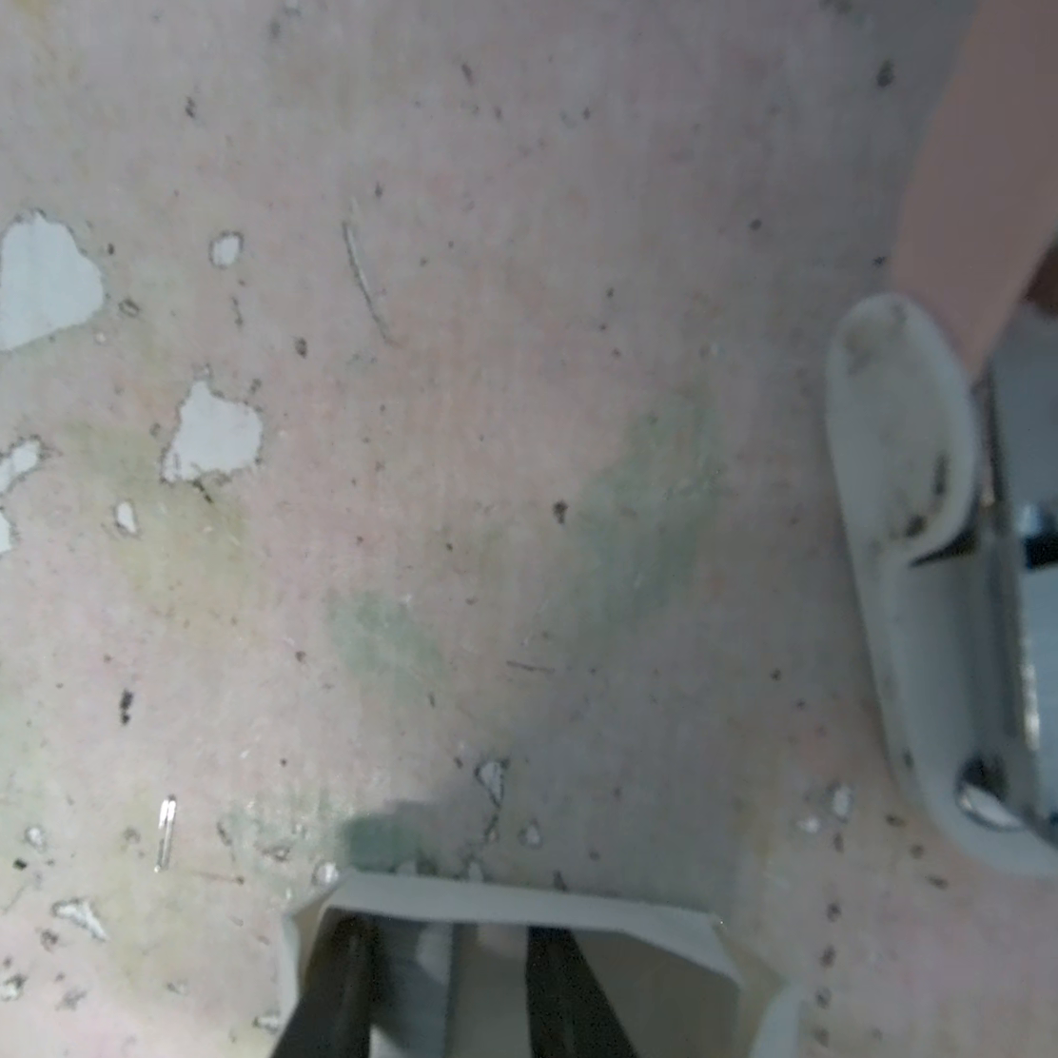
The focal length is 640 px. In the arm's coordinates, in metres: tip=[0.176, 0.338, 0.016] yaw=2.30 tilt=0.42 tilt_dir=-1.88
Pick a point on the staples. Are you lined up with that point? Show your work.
Staples: pixel (413, 1011)
Going straight down, the gripper lands at: (435, 948)
Error right in the image ≈ -0.002 m
Error up in the image ≈ -0.007 m
Image right, in the arm's axes = (cos(yaw), sin(yaw)) = (cos(2.30), sin(2.30)) = (-0.666, 0.746)
Image up, in the arm's axes = (-sin(yaw), cos(yaw)) = (-0.746, -0.666)
Move = error right × image right + error up × image up = -0.002 × (-0.666, 0.746) + (-0.007) × (-0.746, -0.666) = (0.007, 0.003) m
Target = tip + move = (0.176, 0.338) + (0.007, 0.003) = (0.183, 0.341) m
Distance to move = √(0.007² + 0.003²) = 0.008 m
Lined up (within 0.02 m)? 0.008 < 0.02, so yes
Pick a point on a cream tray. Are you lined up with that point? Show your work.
Cream tray: pixel (600, 916)
Going straight down, the gripper lands at: (435, 948)
Error right in the image ≈ 0.024 m
Error up in the image ≈ 0.007 m
Image right, in the arm's axes = (cos(yaw), sin(yaw)) = (cos(2.30), sin(2.30)) = (-0.666, 0.746)
Image up, in the arm's axes = (-sin(yaw), cos(yaw)) = (-0.746, -0.666)
Move = error right × image right + error up × image up = 0.024 × (-0.666, 0.746) + 0.007 × (-0.746, -0.666) = (-0.021, 0.013) m
Target = tip + move = (0.176, 0.338) + (-0.021, 0.013) = (0.155, 0.351) m
Distance to move = √((-0.021)² + 0.013²) = 0.025 m
Lined up (within 0.02 m)? 0.025 ≥ 0.02, so no
